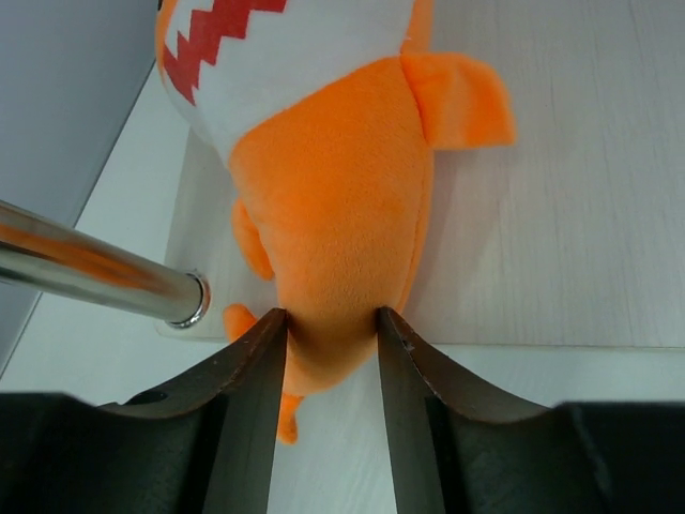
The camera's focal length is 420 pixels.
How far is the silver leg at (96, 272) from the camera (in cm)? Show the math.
Real size ~ 2.3 cm
Endpoints: (86, 300), (108, 243)
Size in the image = sqrt((108 - 86)**2 + (300 - 243)**2) = 61 px
Distance from the camera = focal length * real size / size in the image = 420 * 2.3 / 61 = 15.8 cm
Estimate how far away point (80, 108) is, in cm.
40.0
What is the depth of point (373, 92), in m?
0.128
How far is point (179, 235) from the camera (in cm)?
22.3
